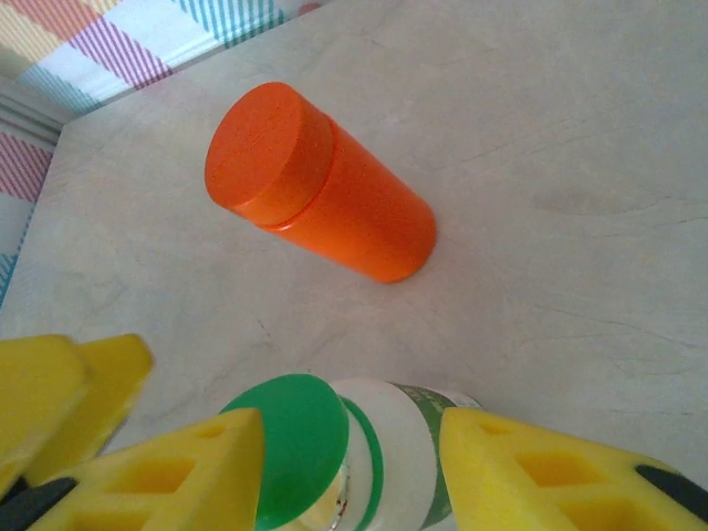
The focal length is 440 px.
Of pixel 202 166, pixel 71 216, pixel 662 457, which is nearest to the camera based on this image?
pixel 662 457

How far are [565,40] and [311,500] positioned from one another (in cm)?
23.4

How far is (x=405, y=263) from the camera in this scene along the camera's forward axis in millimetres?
215

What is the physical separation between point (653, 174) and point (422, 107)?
0.416 ft

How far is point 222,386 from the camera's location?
290mm

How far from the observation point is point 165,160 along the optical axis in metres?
0.424

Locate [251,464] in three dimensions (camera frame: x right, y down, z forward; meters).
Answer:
(-0.017, 0.035, 0.077)

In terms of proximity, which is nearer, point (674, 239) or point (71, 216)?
point (674, 239)

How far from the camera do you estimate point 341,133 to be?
165 millimetres

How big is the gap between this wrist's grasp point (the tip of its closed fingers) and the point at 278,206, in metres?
0.087

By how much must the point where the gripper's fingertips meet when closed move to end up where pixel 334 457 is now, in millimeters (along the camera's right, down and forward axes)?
(-5, 6, 1)

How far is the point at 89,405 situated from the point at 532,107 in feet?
0.764

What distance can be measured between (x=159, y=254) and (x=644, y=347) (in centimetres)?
35.7

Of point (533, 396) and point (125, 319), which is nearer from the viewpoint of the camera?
point (533, 396)

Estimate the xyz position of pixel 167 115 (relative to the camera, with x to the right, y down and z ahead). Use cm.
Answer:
(-18.8, -15.7, 44.7)

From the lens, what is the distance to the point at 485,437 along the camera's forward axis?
74 mm

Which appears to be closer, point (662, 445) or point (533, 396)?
point (662, 445)

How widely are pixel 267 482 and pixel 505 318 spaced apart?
0.449 ft

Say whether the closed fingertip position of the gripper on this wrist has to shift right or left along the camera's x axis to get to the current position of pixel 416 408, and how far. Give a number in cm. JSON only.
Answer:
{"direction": "right", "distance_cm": 1.8}

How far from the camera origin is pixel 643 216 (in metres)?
0.174

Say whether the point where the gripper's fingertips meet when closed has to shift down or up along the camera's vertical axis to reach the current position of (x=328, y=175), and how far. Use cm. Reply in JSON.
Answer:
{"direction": "up", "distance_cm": 6.8}

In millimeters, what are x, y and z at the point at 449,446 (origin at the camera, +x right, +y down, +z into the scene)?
(20, 36, 87)

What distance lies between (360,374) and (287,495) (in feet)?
0.466

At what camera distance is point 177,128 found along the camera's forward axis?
1.405ft

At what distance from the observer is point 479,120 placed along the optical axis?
9.08 inches

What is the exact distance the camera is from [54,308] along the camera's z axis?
483mm

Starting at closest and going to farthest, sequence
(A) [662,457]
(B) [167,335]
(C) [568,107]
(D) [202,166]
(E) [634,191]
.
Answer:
(A) [662,457], (E) [634,191], (C) [568,107], (B) [167,335], (D) [202,166]
